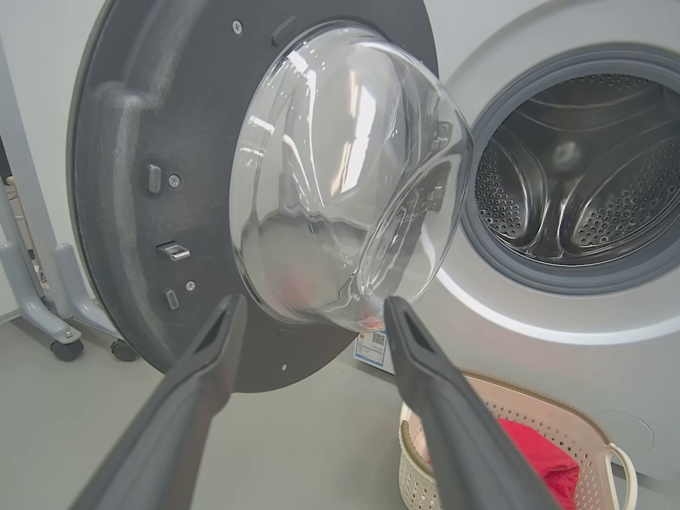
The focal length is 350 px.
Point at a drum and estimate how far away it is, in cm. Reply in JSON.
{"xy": [590, 177], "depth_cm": 70.5}
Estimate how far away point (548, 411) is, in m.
0.53
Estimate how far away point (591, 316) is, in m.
0.50
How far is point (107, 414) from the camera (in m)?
0.61
